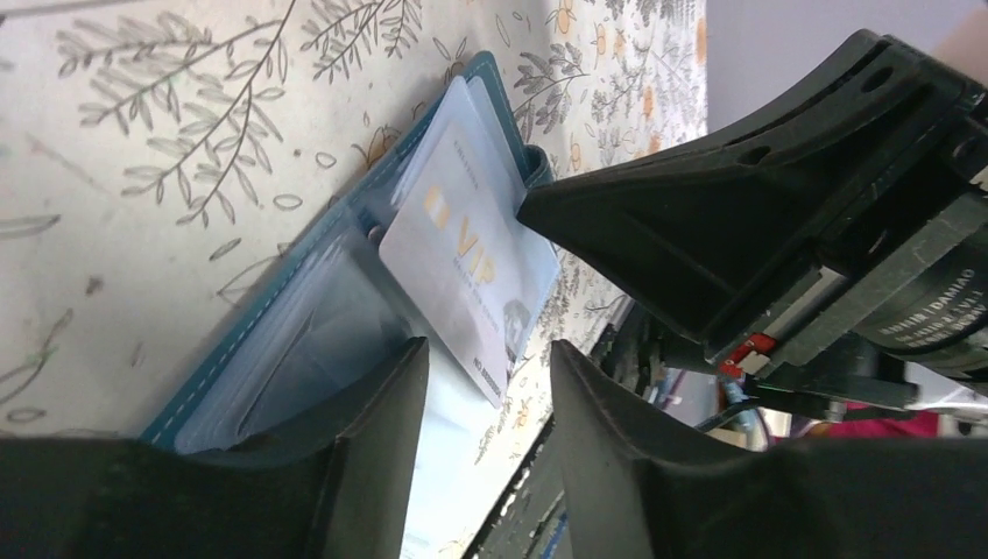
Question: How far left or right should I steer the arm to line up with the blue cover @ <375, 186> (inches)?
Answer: Left: 1.2 in

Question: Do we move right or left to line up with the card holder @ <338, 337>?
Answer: Left

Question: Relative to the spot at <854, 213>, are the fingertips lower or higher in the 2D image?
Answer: Lower

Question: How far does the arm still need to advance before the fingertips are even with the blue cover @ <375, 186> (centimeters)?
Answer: 2.5 cm

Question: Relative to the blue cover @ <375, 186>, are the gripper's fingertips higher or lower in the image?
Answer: Lower

